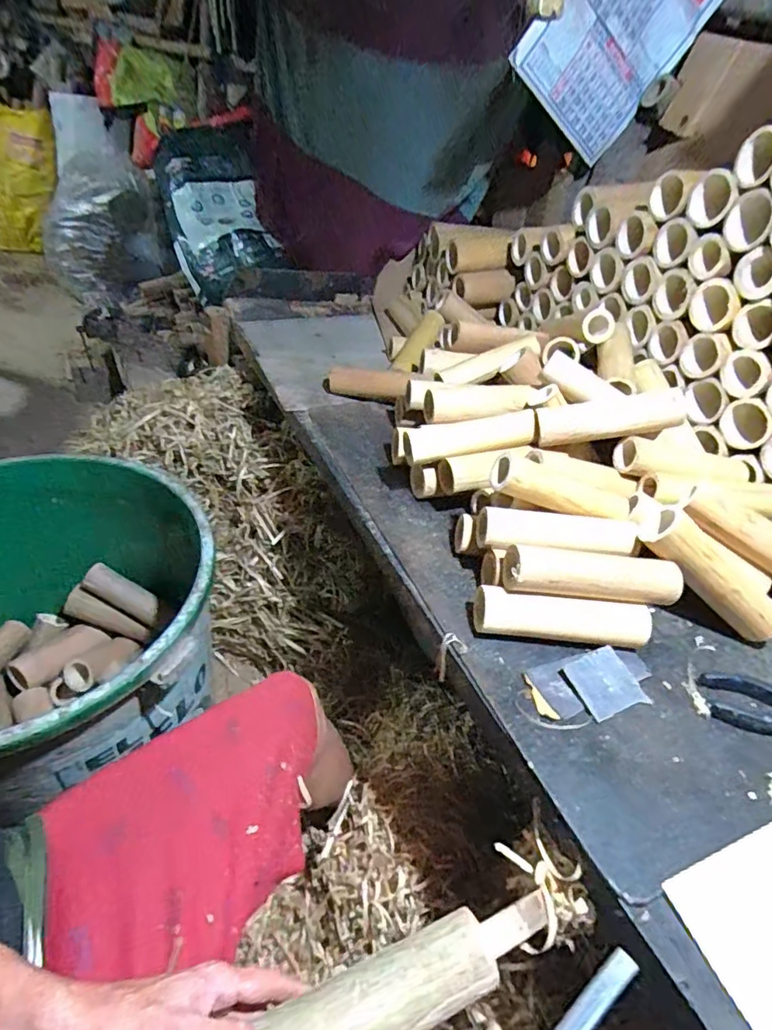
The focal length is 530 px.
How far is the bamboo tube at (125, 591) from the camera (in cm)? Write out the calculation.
Edge pixels: (86, 573), (158, 616)
Physical size ≈ 14.3 cm
Size in pixels = √((158 - 86)² + (616 - 573)²) = 84 px
Depth = focal length · physical size / size in pixels = 530 · 14.3 / 84 = 90.2 cm
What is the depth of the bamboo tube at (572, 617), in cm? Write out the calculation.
Edge pixels: (472, 609), (652, 626)
Physical size ≈ 19.1 cm
Size in pixels = √((652 - 472)² + (626 - 609)²) = 181 px
Depth = focal length · physical size / size in pixels = 530 · 19.1 / 181 = 55.9 cm
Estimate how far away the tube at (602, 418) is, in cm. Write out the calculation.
Edge pixels: (536, 432), (687, 408)
Physical size ≈ 20.2 cm
Size in pixels = √((687 - 536)² + (432 - 408)²) = 153 px
Depth = focal length · physical size / size in pixels = 530 · 20.2 / 153 = 70.0 cm
